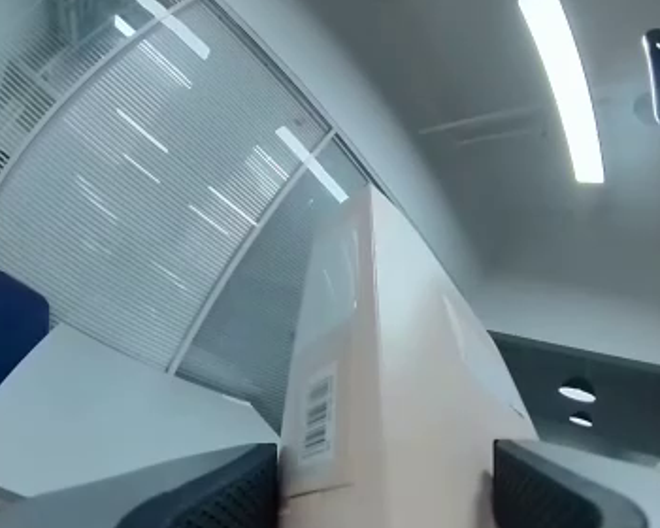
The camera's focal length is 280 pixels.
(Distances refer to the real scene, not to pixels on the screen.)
The segment joining the spot at x=606, y=117 and the spot at x=185, y=208 has a length of 2.72 m.
The distance between the lens and the spot at x=523, y=297 is 2.24 m.
Measured from the camera, the farther of the spot at x=148, y=242 and the spot at x=502, y=268 is the spot at x=502, y=268.
As far as I can tell, the spot at x=285, y=172 is 1.54 m from the camera.
